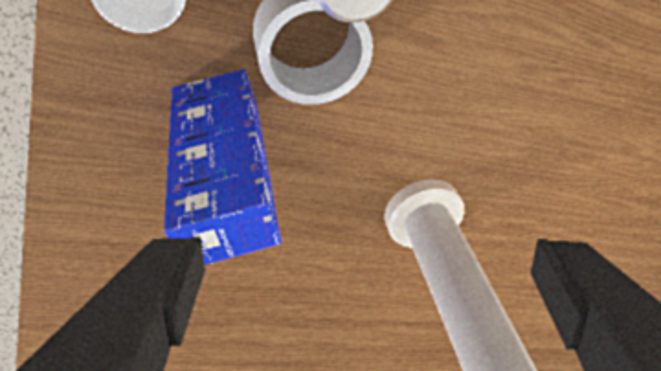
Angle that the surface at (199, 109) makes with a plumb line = 0 degrees
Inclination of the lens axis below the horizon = 48 degrees
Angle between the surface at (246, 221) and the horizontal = 0 degrees
